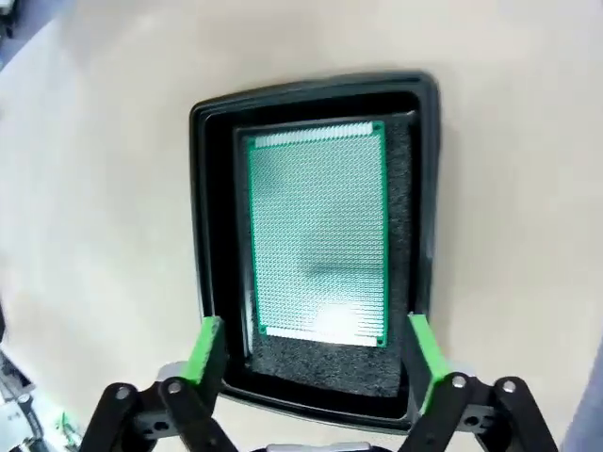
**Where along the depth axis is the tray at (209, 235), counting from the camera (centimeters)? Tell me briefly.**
19.9 centimetres from the camera.

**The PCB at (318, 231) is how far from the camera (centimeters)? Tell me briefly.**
Around 18.8 centimetres.

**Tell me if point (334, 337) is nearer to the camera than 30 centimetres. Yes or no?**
yes

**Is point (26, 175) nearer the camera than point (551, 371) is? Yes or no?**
no

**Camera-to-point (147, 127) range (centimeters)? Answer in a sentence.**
It's roughly 24.2 centimetres from the lens.

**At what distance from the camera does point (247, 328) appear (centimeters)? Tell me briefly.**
21.7 centimetres or so.

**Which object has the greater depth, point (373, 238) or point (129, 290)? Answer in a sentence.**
Point (129, 290) is more distant.

